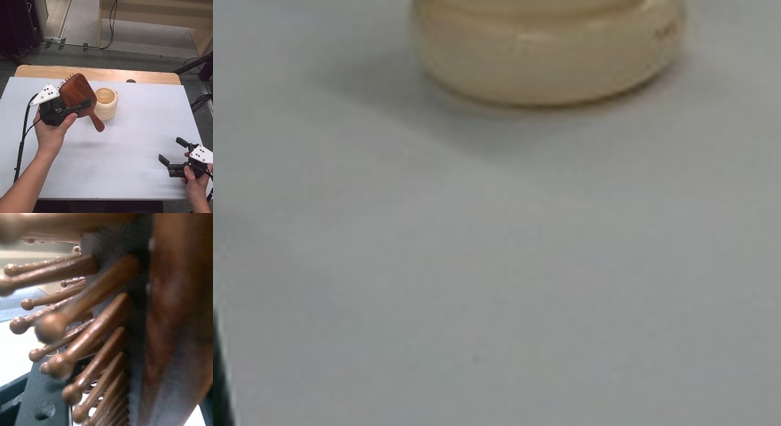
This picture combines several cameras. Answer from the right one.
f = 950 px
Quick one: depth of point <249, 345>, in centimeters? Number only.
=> 23.8
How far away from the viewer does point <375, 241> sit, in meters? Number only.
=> 0.273
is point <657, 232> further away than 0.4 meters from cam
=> no
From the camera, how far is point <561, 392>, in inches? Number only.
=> 8.3
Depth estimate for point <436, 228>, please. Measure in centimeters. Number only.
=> 27.6
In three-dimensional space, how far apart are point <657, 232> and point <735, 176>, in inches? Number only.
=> 1.6
